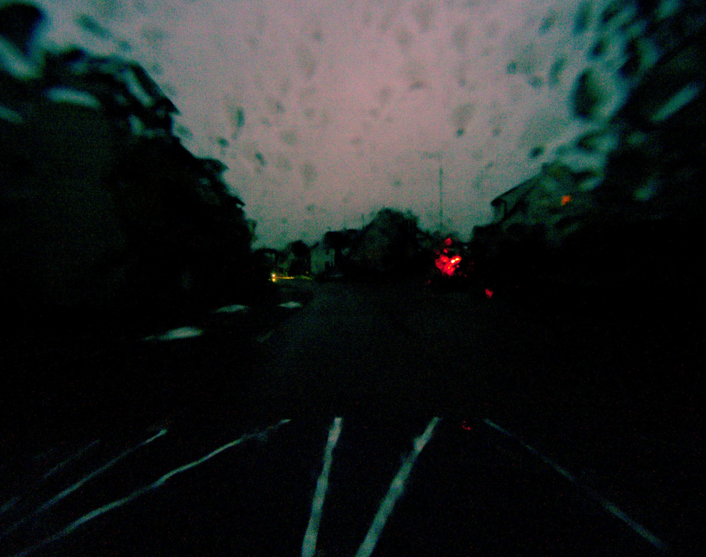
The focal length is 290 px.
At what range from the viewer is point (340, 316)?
415 inches

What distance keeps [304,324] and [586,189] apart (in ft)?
83.0

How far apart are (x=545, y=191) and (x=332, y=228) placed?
28542 millimetres

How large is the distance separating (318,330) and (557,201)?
961 inches

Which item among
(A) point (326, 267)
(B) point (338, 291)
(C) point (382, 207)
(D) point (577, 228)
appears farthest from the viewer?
(A) point (326, 267)

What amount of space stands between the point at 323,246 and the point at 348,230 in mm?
6155

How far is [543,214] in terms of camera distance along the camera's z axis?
24200 mm

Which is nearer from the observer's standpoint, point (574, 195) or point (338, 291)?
point (338, 291)

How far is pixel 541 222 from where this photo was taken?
24.3 metres

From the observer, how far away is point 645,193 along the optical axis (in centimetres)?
866

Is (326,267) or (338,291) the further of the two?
(326,267)

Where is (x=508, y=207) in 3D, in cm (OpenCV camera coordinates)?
(1396, -646, 2688)

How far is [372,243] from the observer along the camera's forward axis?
124ft

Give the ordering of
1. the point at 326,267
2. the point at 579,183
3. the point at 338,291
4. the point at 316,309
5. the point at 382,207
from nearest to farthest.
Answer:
the point at 316,309, the point at 338,291, the point at 579,183, the point at 382,207, the point at 326,267

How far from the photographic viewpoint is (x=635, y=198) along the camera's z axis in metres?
8.95

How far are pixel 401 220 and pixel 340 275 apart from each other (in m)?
10.4

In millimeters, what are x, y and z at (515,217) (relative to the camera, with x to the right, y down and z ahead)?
(13490, -5061, 24824)

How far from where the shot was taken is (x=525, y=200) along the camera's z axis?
2441cm

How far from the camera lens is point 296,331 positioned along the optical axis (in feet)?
26.8

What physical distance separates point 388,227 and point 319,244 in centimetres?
2127

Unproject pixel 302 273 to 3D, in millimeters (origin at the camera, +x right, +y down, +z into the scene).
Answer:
(-12275, -1182, 68950)

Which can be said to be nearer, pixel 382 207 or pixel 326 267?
pixel 382 207

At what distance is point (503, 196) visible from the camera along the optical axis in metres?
26.9
